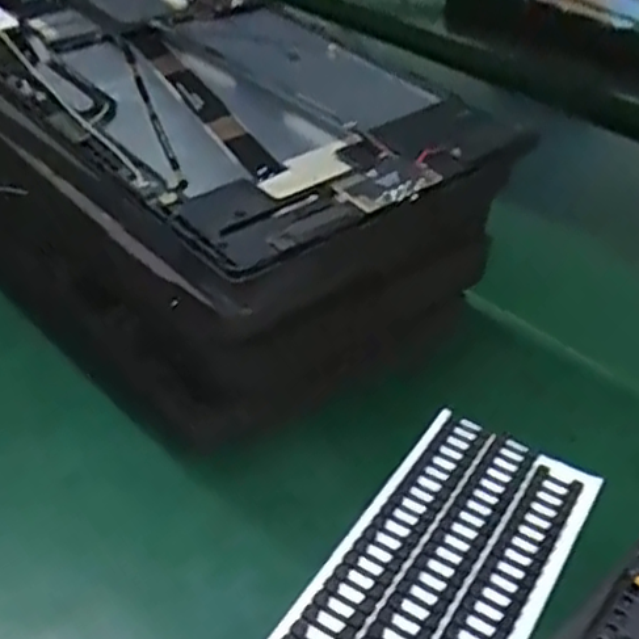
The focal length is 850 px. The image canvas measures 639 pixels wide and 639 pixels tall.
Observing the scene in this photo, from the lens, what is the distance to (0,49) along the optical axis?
0.385m

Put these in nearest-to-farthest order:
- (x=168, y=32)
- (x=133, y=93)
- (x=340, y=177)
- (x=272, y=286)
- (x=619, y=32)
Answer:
1. (x=272, y=286)
2. (x=340, y=177)
3. (x=133, y=93)
4. (x=168, y=32)
5. (x=619, y=32)

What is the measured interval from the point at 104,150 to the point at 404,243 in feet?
0.388

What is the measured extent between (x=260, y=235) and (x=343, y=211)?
0.105 ft

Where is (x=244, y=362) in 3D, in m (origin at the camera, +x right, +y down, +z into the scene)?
(-0.027, 0.015, 0.301)

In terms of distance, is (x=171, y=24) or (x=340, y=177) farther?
(x=171, y=24)

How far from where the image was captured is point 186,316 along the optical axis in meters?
0.297

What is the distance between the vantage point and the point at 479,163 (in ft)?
1.083

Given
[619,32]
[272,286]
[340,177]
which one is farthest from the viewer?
[619,32]

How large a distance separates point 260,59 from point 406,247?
11.2 centimetres

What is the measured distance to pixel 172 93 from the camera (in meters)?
0.362

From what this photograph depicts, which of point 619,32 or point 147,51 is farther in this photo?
point 619,32

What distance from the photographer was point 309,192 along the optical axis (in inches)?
11.97

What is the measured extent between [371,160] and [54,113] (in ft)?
0.421

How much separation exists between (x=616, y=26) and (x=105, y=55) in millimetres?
605

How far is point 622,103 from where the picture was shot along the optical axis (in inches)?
34.67

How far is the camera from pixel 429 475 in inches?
13.29

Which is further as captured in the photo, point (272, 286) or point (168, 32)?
point (168, 32)

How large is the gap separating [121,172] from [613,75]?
2.288ft

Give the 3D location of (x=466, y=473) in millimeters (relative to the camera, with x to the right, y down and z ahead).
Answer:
(59, 61, 339)

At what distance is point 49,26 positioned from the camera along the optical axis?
0.398 m

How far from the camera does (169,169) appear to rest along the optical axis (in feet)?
1.029

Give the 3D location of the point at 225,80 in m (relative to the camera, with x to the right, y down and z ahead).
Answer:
(-0.043, -0.108, 0.391)
